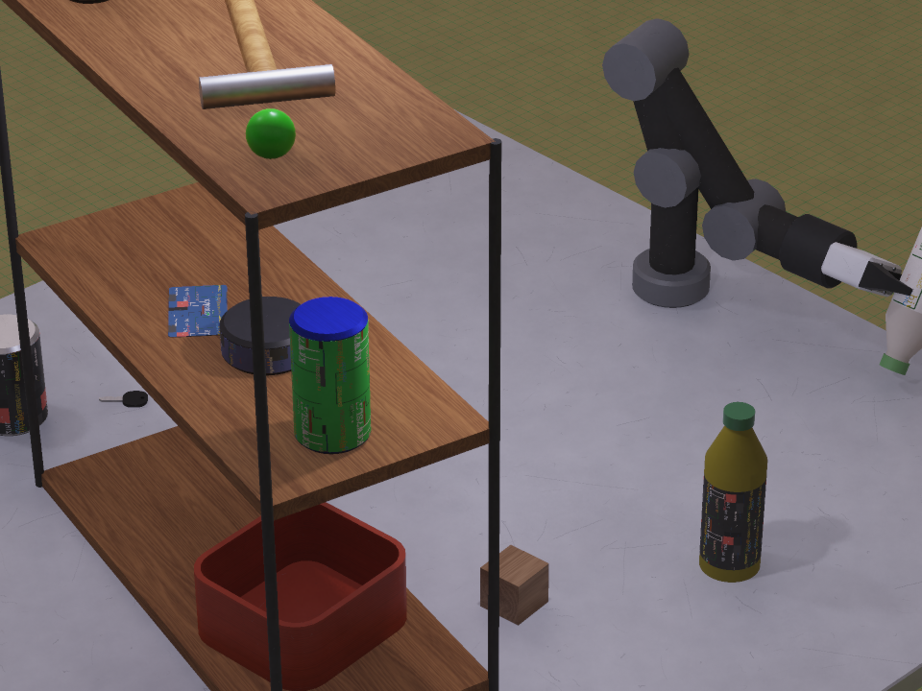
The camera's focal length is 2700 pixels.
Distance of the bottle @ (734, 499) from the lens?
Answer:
2.57 m
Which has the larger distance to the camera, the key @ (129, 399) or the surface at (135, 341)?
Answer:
the key @ (129, 399)
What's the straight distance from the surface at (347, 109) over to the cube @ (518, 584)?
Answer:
0.55 m
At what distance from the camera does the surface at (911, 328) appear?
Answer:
2.86 m
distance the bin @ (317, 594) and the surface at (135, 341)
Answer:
0.32 m
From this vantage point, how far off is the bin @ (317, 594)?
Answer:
2.58 m
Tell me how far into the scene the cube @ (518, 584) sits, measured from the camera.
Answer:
2.55 m
